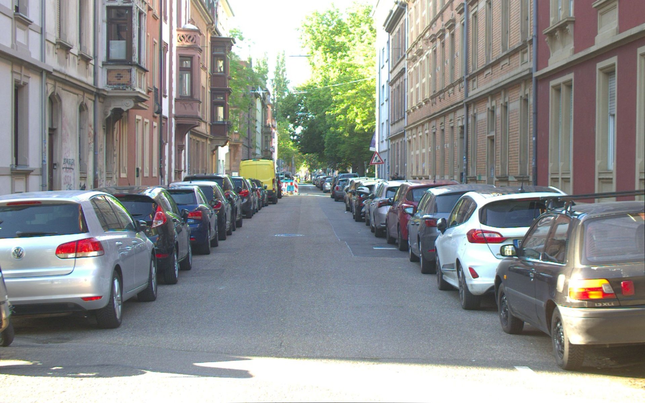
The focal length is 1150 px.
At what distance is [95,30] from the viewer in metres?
33.1

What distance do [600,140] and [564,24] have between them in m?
4.55

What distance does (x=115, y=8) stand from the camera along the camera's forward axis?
35106mm

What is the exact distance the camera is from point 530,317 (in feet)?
37.3

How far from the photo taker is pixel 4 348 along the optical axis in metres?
9.77

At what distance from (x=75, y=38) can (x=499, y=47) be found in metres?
14.0

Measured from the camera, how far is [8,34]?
2345 cm

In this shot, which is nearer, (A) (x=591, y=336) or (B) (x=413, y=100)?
(A) (x=591, y=336)

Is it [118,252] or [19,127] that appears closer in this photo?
[118,252]

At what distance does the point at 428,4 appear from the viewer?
59.4m

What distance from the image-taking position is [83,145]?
103 feet

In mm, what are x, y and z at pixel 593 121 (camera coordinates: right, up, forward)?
(5655, 1566, 23880)

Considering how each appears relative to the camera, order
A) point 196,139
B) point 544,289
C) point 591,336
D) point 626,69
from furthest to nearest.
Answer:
1. point 196,139
2. point 626,69
3. point 544,289
4. point 591,336

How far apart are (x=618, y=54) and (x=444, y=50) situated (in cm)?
3017

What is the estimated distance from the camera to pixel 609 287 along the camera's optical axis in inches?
362

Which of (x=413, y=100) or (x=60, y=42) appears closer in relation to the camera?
(x=60, y=42)

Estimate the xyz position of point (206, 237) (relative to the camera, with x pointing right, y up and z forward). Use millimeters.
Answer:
(-2205, -770, 22353)

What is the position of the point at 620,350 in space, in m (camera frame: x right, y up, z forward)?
(2.51, -1.28, 9.63)

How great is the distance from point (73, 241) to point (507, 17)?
25.4m

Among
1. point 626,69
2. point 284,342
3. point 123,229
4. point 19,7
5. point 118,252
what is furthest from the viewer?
point 19,7

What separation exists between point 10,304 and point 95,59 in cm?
2412

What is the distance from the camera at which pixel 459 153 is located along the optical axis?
150ft

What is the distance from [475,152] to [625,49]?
19.2m
